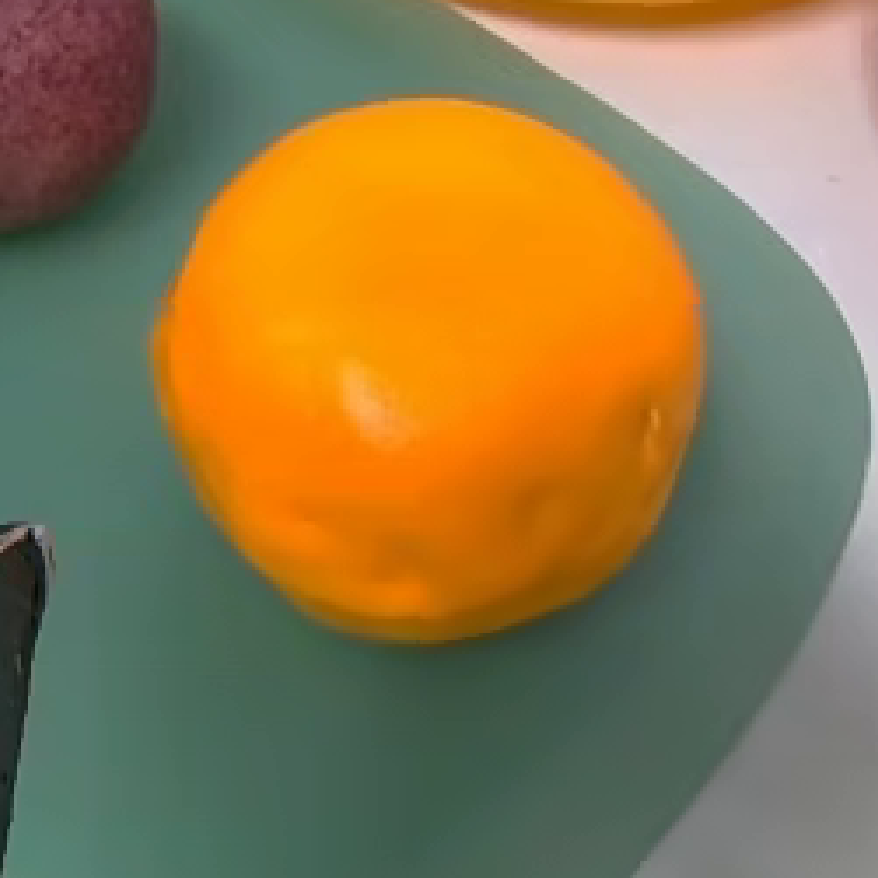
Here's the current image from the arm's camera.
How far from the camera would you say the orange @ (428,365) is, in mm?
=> 162 millimeters.
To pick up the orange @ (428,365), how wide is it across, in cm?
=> 7.1 centimeters.
